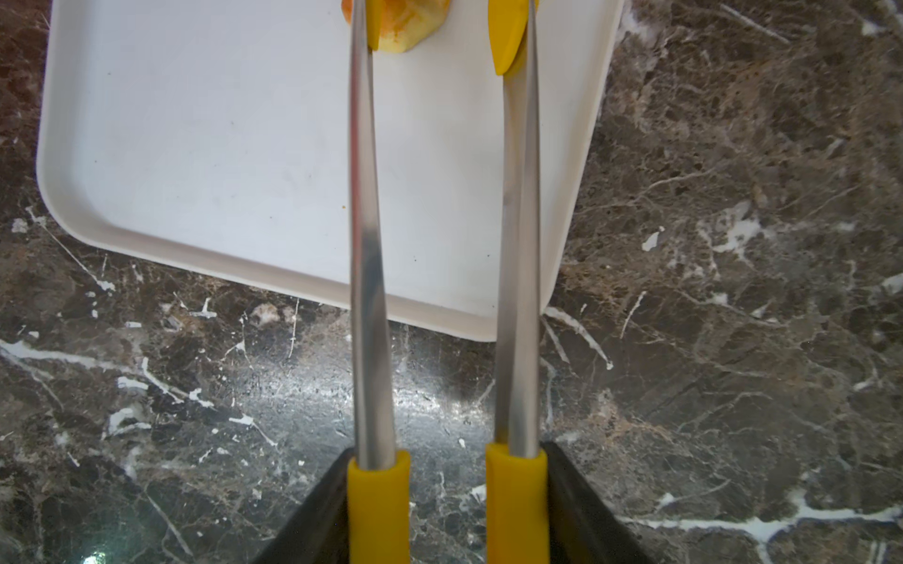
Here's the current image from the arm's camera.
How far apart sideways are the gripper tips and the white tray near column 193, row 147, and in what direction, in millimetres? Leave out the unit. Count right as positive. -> -140
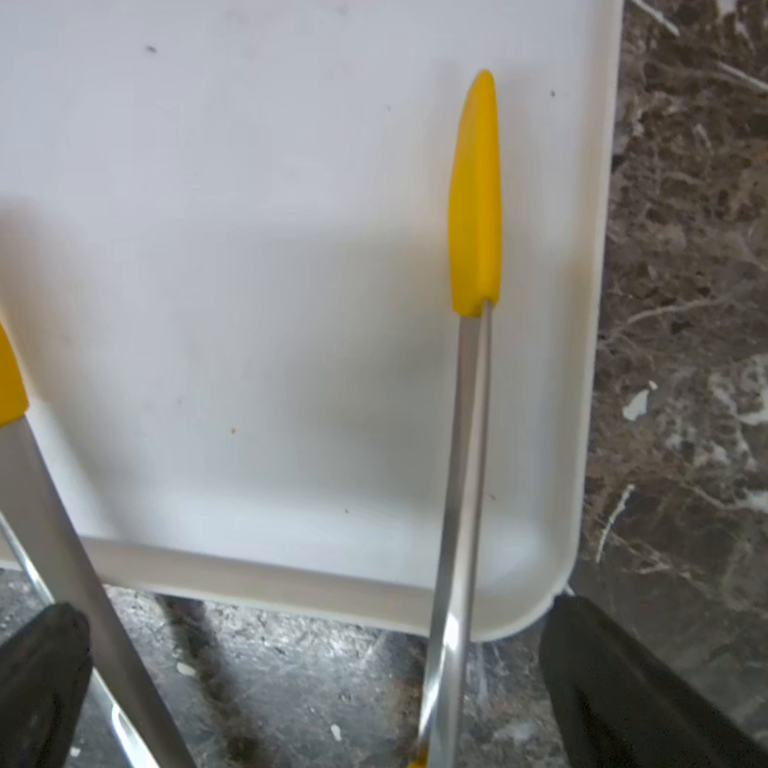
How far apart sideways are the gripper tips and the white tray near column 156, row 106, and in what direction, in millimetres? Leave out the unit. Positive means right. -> -61
